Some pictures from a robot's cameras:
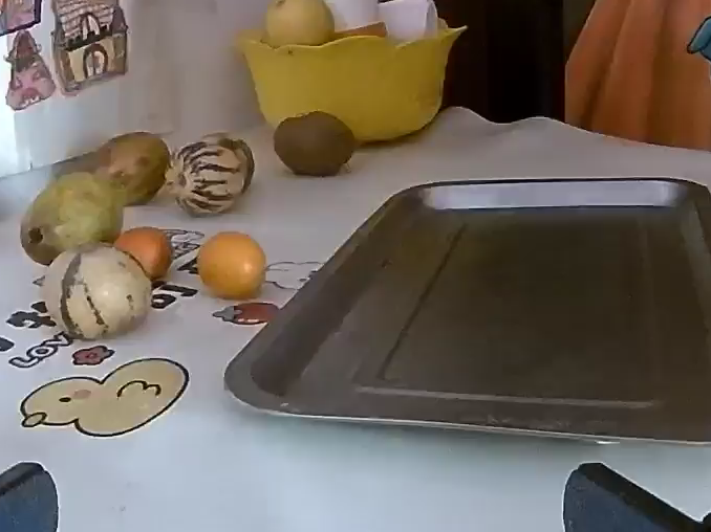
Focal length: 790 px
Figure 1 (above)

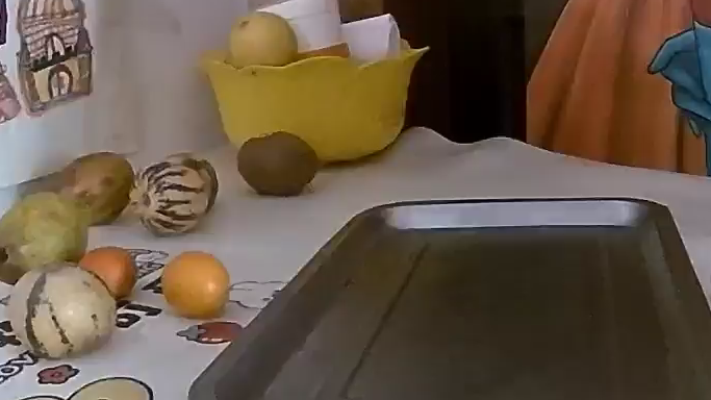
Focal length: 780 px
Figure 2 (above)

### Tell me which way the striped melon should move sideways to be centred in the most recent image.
Right

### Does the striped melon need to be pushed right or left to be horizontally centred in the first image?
Right

